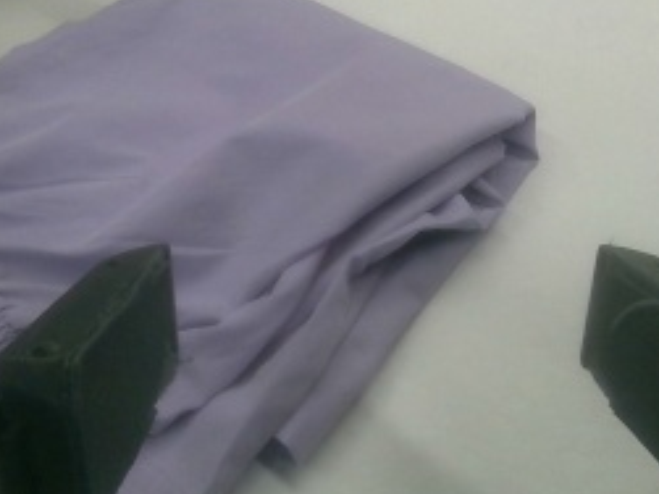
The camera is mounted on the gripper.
Tell me the distance from the viewpoint to point (326,382). Give it in mm. -> 155
How much distance lies between point (9,240) and the cloth at (208,148), point to point (mm)? -> 63
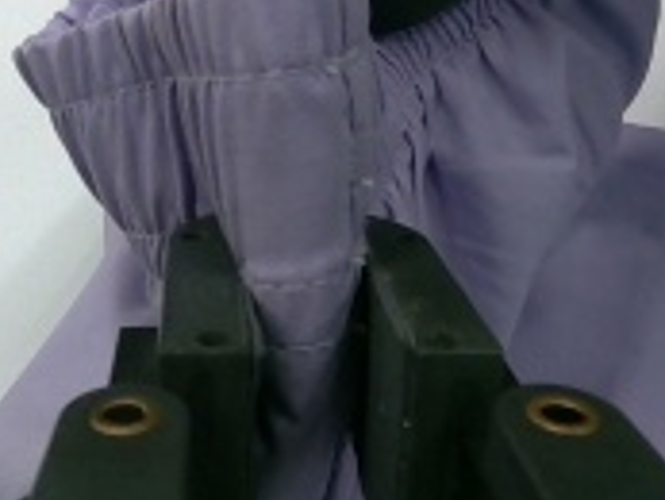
Tell me the distance from the viewpoint to the elastic waistband at (255,36). Give it in mm. -> 82
How much distance lies between the elastic waistband at (255,36) and point (659,128), point to point (mm)? -> 238
